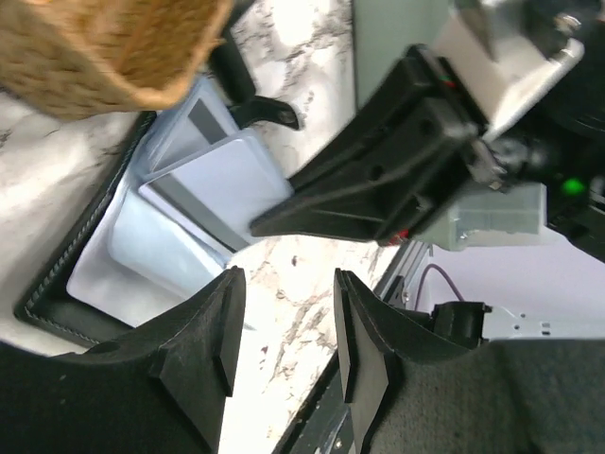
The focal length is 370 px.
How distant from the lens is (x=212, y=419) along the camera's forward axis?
105 mm

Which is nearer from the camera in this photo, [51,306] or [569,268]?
[51,306]

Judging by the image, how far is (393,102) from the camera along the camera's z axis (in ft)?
0.593

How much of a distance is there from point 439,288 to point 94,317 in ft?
2.534

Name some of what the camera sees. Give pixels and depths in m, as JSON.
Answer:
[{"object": "open card holder", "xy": [80, 228], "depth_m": 0.162}]

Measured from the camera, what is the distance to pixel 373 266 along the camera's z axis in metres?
0.514

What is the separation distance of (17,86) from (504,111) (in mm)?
193

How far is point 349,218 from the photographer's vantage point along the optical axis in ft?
0.772

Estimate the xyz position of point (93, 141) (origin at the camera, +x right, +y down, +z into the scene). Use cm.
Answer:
(-9.8, -4.2, 17.0)

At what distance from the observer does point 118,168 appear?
6.83 inches

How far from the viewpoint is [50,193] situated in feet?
0.510

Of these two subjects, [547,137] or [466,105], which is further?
[547,137]

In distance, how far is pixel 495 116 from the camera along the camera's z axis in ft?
0.535

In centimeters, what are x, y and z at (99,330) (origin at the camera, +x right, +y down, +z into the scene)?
(-9.7, 4.6, 17.3)

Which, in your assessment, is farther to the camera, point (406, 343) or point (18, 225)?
point (18, 225)

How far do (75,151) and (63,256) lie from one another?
47 millimetres

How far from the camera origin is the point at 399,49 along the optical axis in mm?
383

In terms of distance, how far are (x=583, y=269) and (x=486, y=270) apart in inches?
6.42
